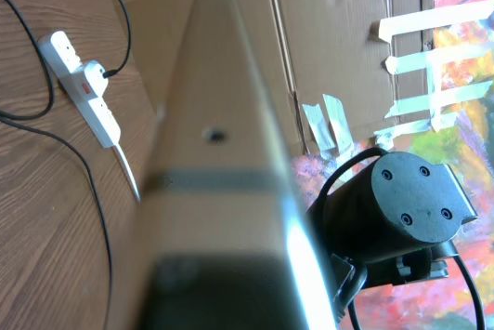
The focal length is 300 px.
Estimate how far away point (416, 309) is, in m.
1.286
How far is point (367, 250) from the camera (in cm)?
19.1
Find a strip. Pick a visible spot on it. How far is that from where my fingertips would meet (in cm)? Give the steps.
Where the fingertips would meet: at (214, 272), depth ≈ 9.5 cm
Strip: at (467, 93), depth ≈ 96.4 cm
Forward = object depth - fingertip depth = 96.4 - 9.5 = 86.9 cm
Right of the fingertips ≈ 81.0 cm
Down from the fingertips ≈ -26.6 cm
Distance = √(forward² + right² + down²) = √(86.9² + 81.0² + (-26.6)²) = 121.7 cm
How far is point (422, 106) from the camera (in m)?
0.980
